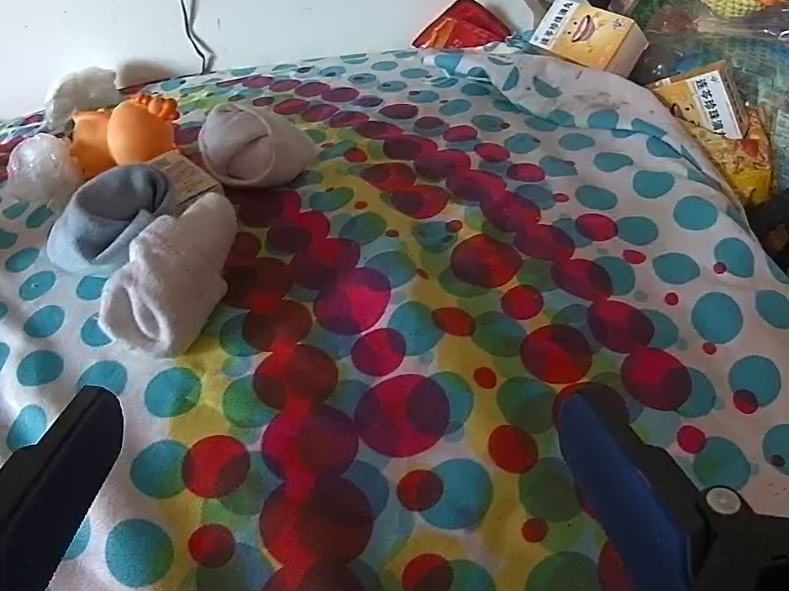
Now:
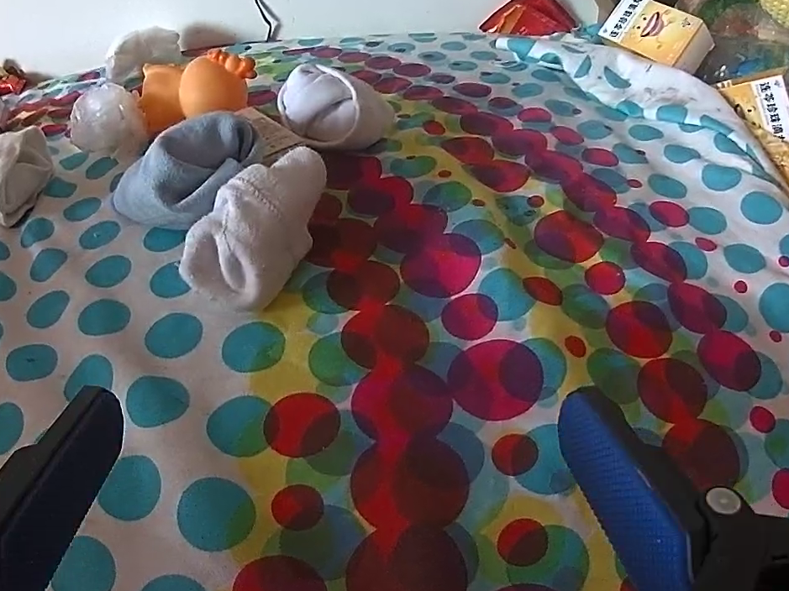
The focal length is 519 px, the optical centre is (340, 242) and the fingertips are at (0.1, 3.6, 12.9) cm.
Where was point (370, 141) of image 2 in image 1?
[291, 175]
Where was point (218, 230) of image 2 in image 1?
[130, 283]
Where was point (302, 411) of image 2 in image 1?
[216, 453]
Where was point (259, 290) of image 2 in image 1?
[172, 338]
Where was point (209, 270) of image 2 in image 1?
[125, 321]
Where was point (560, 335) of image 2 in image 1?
[469, 367]
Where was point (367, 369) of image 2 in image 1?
[276, 411]
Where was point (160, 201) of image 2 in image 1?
[80, 254]
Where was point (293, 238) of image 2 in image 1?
[204, 286]
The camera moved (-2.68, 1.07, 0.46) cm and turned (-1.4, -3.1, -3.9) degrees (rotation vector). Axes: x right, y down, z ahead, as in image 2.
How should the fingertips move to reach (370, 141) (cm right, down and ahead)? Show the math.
Match in image 1: (291, 175)
Lens distortion: small
With the camera's turn undone = (291, 175) rotated by (1.4, 3.1, 3.9) degrees = (324, 160)
Shift in x = 324 - 370 = -46 px
Pixels from centre = 324 - 340 = -16 px
Depth = (focal length × move right - pixels from centre × move ahead) / shift = (519 × (-2.68) - (-16) × 0.46) / (-46) = (-1390.92 - (-7.36)) / (-46) = -1383.56 / (-46) = 30.1 cm
Right of the camera = (x - centre x) × depth / focal length = (370 - 340) × 30.1 / 519 = 1.7 cm
Down from the camera = (y - centre y) × depth / focal length = (141 - 242) × 30.1 / 519 = -5.9 cm
Offset = (right, down, depth) - fingertips = (1.7, -5.9, 30.1) - (0.1, 3.6, 12.9) = (1.6, -9.5, 17.2) cm
Between the fingers? no
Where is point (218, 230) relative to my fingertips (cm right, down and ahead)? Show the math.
Match in image 1: (130, 283)
Lens distortion: too large to triangulate
Depth ≈ 19.3 cm
Right of the camera = (x - centre x) × depth / focal length = (218 - 340) × 19.3 / 519 = -4.5 cm
Down from the camera = (y - centre y) × depth / focal length = (230 - 242) × 19.3 / 519 = -0.4 cm
Offset = (right, down, depth) - fingertips = (-4.5, -0.4, 19.3) - (0.1, 3.6, 12.9) = (-4.6, -4.0, 6.4) cm
Between the fingers? no
